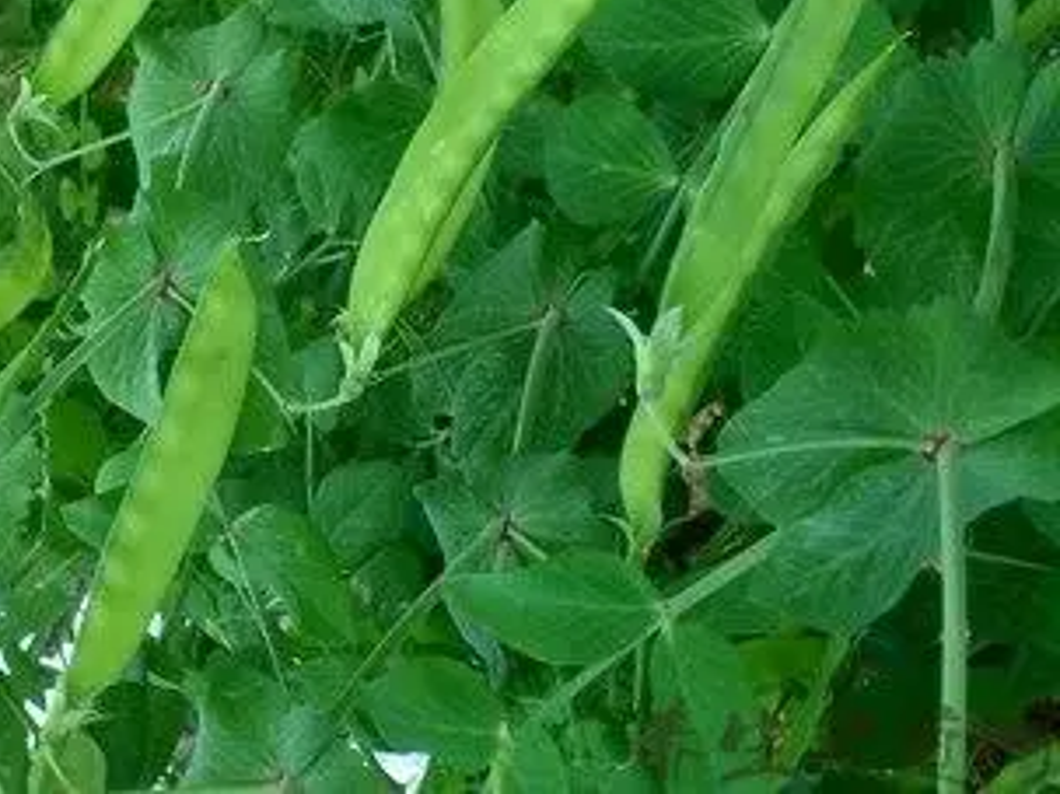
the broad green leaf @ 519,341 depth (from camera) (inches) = 23.6
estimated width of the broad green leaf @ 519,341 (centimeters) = 3.9
